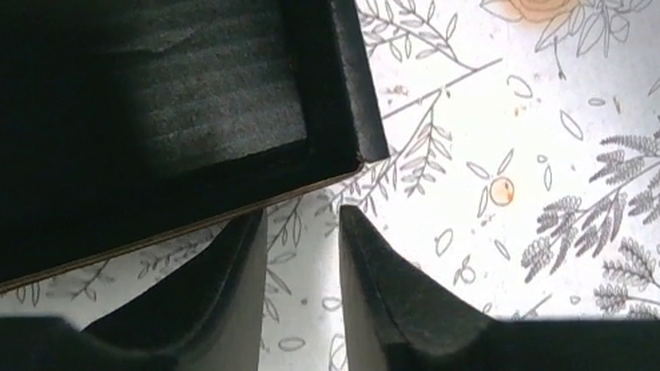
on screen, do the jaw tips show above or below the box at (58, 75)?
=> The jaw tips appear below the box at (58, 75) in the picture.
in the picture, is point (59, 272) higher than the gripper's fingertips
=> No.
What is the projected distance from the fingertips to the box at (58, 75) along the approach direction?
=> Around 1.8 cm to go.
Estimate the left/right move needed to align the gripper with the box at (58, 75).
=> Maybe 5.8 cm to the left.
